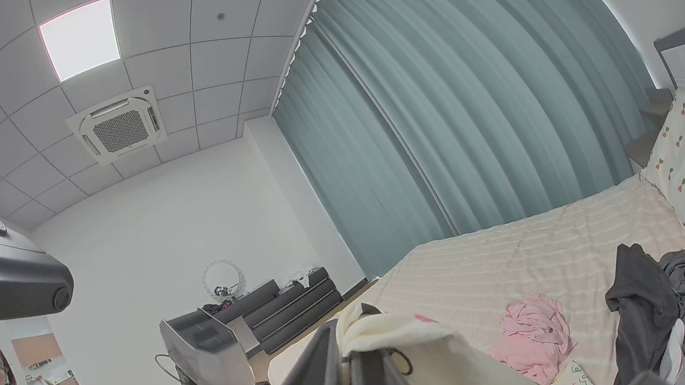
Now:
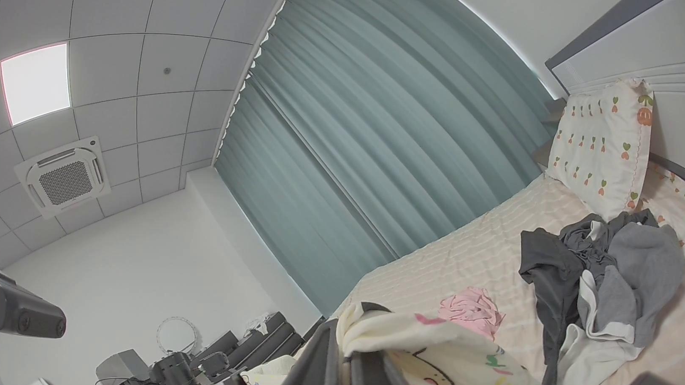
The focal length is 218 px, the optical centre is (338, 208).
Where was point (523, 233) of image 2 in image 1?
[621, 247]
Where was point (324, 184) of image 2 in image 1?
[386, 141]
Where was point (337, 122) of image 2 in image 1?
[407, 73]
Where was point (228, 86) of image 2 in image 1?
[287, 31]
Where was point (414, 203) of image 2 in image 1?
[486, 176]
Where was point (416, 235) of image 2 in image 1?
[480, 212]
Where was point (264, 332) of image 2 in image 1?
[305, 285]
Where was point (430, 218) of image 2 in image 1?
[498, 195]
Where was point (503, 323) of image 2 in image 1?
[572, 354]
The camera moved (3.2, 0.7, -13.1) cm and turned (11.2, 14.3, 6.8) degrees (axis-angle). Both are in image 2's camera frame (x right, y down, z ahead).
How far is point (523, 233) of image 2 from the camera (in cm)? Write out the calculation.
In image 1: (621, 247)
Lens distortion: too large to triangulate
Depth ≈ 54.7 cm
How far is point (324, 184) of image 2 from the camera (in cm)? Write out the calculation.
In image 1: (386, 141)
Lens distortion: small
Without the rotation = (386, 141) rotated by (-11.2, -14.3, -6.8) degrees = (325, 185)
Parallax in x = 325 − 324 = 1 px, too small to triangulate
Depth ≈ 209.9 cm
